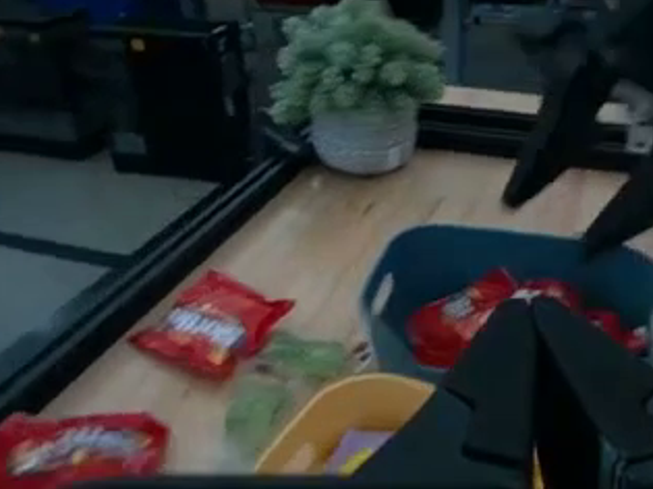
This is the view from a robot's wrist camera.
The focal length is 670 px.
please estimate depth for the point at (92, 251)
2162 mm.
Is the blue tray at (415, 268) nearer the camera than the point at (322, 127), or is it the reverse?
The blue tray at (415, 268).
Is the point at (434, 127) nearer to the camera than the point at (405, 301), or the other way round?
The point at (405, 301).
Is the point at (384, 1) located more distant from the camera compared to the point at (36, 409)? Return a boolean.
True
